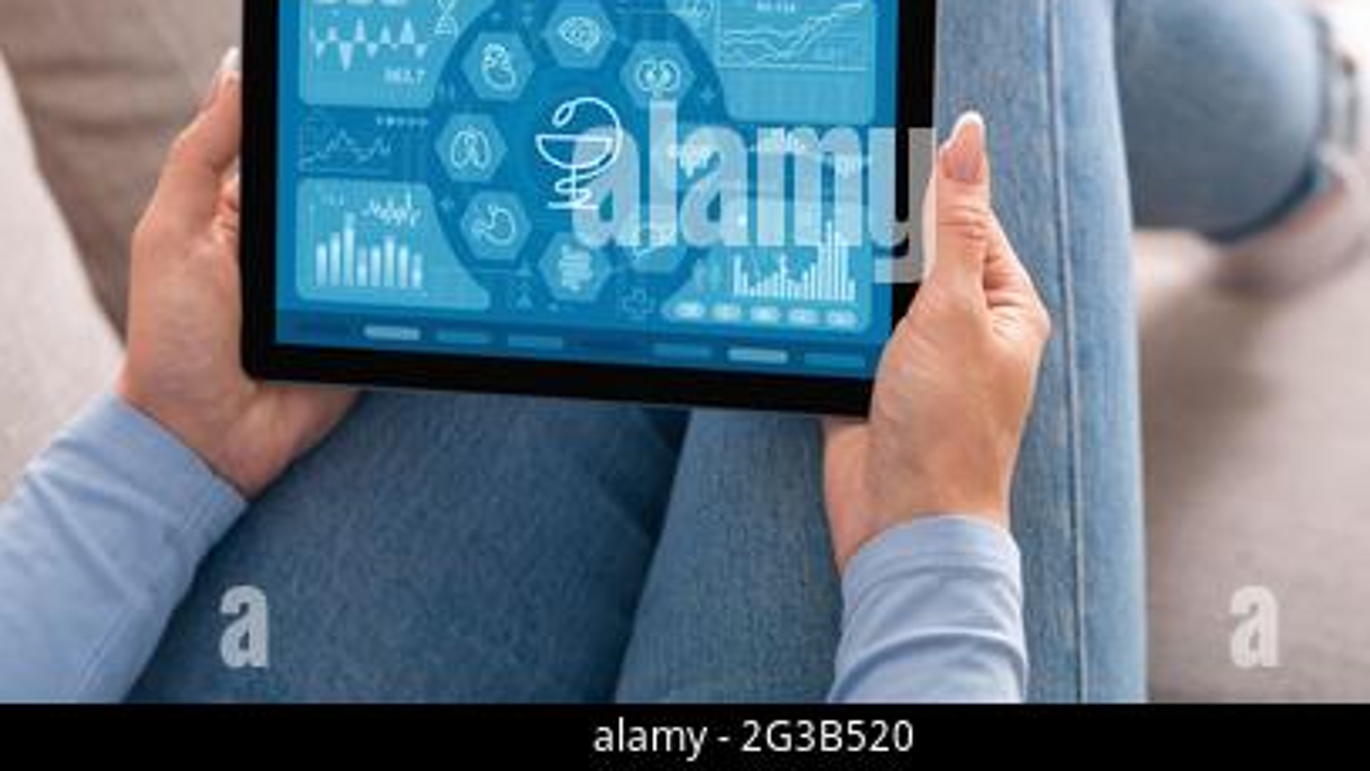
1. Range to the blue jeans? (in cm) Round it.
105 centimetres
